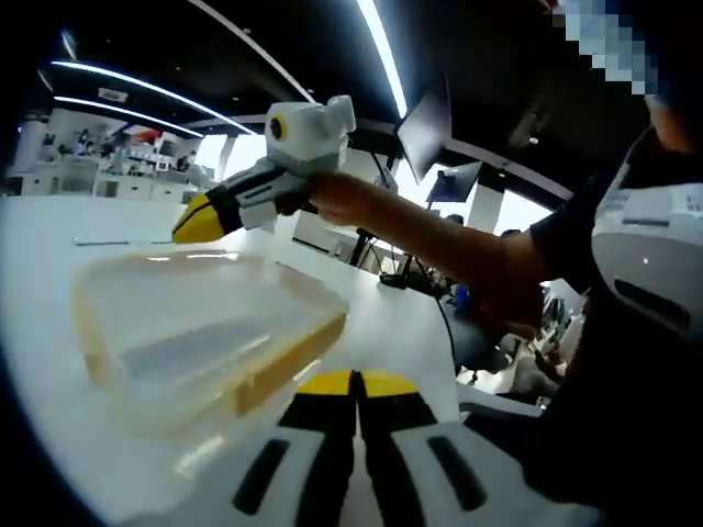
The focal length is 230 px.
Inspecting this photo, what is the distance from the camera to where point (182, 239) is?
160 mm

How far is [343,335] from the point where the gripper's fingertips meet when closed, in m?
0.18

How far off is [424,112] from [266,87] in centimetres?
390.1

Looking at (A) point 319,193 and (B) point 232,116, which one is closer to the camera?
(A) point 319,193

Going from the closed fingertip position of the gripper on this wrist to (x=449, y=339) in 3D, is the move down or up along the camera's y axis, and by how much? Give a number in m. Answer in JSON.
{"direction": "down", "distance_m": 0.097}

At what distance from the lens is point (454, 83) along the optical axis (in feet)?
6.59

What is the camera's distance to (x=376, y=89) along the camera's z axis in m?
2.77

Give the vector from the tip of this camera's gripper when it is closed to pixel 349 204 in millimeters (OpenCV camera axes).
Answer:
(-4, -111, 113)

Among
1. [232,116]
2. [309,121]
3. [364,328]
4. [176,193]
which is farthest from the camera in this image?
[232,116]

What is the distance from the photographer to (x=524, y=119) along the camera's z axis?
1978 mm

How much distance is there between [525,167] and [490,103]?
165.3 cm

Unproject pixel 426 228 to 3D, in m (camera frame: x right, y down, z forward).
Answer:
(0.083, -0.040, 0.259)

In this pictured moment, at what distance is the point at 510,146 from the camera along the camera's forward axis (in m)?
2.83

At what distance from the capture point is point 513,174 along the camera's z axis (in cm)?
360.0

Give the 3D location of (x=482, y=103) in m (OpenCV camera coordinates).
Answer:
(1.671, -2.095, 2.155)

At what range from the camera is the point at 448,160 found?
4.02 m

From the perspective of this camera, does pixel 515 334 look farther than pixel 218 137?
No

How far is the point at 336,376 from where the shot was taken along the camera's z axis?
10.0 cm

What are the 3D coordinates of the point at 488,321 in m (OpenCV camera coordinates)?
(0.712, 0.314, 1.068)

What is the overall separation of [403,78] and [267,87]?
96.38 inches

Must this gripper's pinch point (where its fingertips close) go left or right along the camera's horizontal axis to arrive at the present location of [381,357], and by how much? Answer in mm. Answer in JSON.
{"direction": "right", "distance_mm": 35}

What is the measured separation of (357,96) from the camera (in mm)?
3085

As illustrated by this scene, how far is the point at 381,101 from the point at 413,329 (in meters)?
3.87

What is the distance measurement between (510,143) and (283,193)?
4.07 m

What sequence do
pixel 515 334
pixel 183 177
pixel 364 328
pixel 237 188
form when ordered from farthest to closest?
pixel 183 177
pixel 515 334
pixel 364 328
pixel 237 188

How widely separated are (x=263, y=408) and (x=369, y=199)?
0.22 metres

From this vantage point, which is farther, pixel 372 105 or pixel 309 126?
pixel 372 105
